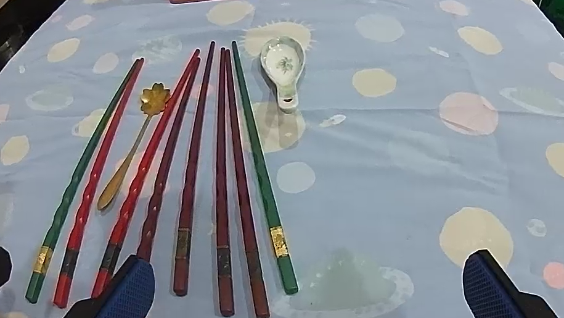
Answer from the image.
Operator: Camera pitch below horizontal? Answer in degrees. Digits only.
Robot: 51
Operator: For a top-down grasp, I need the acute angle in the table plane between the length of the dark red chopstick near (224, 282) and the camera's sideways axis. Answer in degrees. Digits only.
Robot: 84
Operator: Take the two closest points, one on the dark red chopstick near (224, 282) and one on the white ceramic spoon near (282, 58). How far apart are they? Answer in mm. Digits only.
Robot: 30
